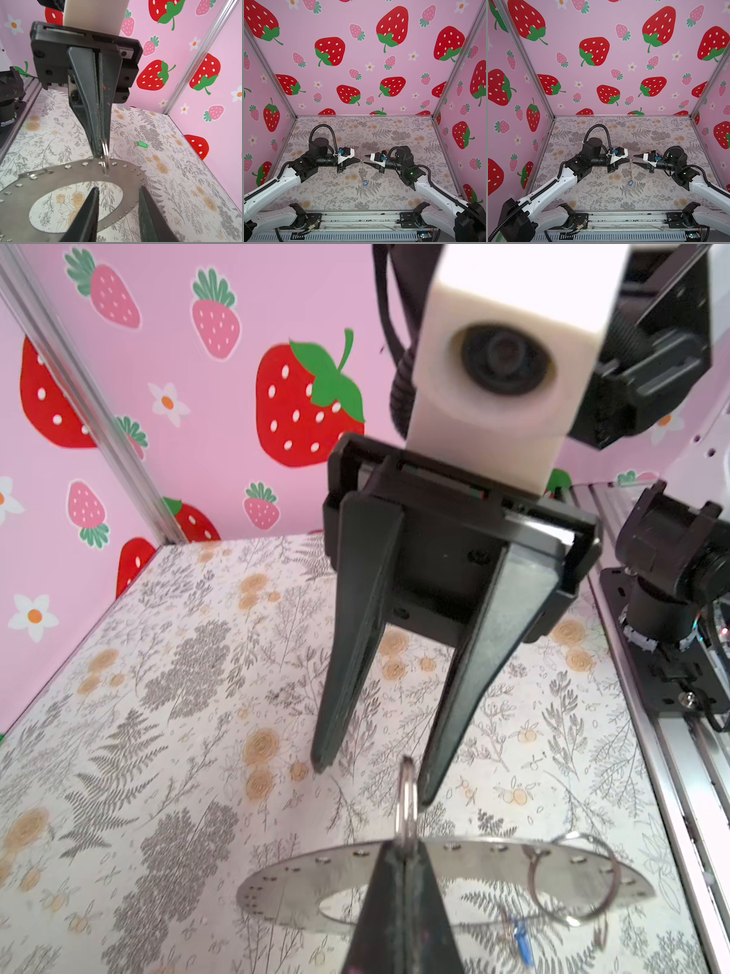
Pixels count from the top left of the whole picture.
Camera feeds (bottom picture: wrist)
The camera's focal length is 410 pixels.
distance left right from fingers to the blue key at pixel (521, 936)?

About 8.6cm right.

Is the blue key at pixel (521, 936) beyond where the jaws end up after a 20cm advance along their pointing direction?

Nope.

